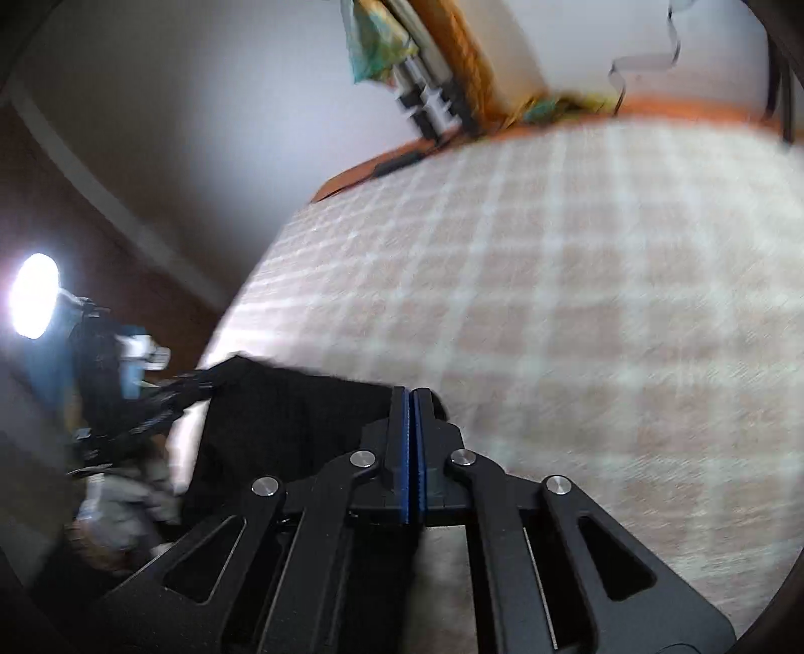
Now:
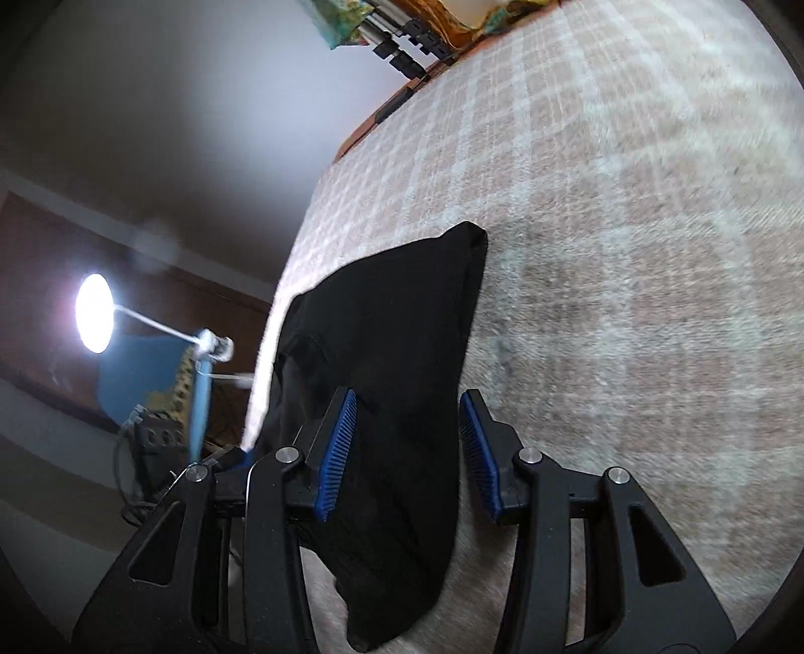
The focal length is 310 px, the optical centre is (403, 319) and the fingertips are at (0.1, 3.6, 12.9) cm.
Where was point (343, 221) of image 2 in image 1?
[312, 285]
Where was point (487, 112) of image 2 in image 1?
[510, 234]
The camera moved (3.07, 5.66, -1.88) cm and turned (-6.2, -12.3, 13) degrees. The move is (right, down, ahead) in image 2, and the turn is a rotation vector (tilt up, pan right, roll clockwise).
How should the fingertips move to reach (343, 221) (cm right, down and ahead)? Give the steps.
In image 1: (312, 285)
Lens distortion: too large to triangulate
Depth ≈ 32.2 cm
Right of the camera ≈ -6.5 cm
Down from the camera ≈ -10.7 cm
From the fingertips = (right, down, depth) - fingertips = (-6.5, -10.7, 32.2) - (0.1, 3.6, 12.9) = (-6.6, -14.3, 19.3) cm
Is that point where the fingertips would close? no
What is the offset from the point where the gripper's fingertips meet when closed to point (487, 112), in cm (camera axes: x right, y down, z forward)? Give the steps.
In image 1: (510, 234)
Lens distortion: too large to triangulate
Depth ≈ 18.5 cm
Right of the camera ≈ 6.2 cm
Down from the camera ≈ -15.3 cm
From the fingertips = (right, down, depth) - fingertips = (6.2, -15.3, 18.5) - (0.1, 3.6, 12.9) = (6.1, -18.9, 5.6) cm
Is that point where the fingertips would close? no
